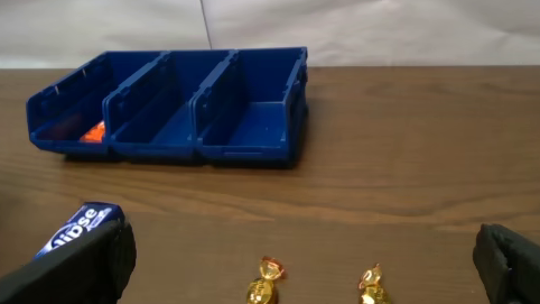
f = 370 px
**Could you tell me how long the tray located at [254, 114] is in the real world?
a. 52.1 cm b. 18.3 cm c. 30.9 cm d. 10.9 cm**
c. 30.9 cm

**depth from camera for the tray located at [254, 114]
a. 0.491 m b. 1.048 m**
a. 0.491 m

